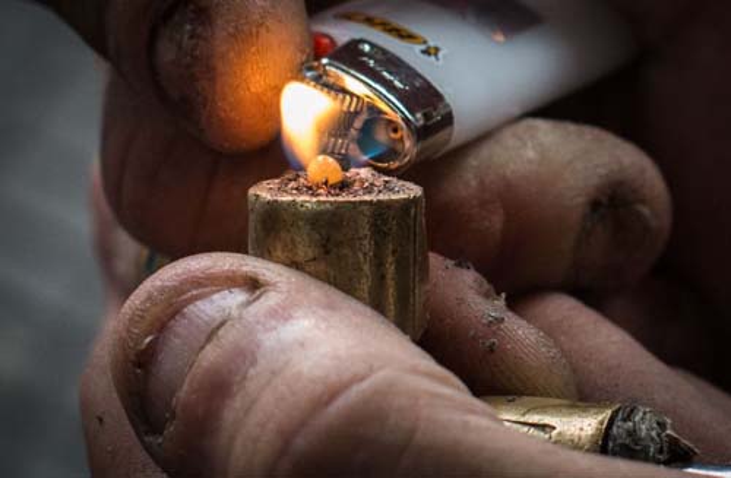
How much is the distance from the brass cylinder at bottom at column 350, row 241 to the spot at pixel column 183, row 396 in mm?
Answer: 26
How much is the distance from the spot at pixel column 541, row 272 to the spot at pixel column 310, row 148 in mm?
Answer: 50
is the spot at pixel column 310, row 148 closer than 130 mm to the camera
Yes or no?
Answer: No.
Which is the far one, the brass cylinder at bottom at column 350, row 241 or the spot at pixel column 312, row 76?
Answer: spot at pixel column 312, row 76
